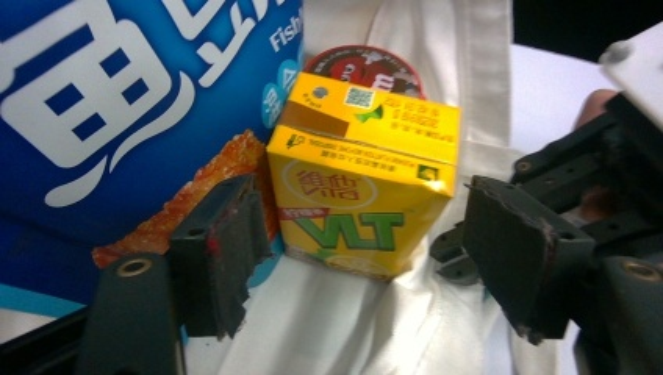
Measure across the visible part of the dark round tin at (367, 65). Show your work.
Physical size ≈ 5.7 cm
Endpoints: (317, 54), (417, 77)
Size in the image = √((417 − 317)² + (77 − 54)²) = 103 px
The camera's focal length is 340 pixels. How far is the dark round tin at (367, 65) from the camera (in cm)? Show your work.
Distance = focal length × physical size ÷ size in the image = 340 × 5.7 ÷ 103 = 18.8 cm
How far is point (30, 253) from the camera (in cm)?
8.1
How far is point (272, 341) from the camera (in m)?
0.180
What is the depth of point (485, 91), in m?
0.201
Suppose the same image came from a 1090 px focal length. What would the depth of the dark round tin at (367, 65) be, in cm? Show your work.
Distance = focal length × physical size ÷ size in the image = 1090 × 5.7 ÷ 103 = 60.3 cm
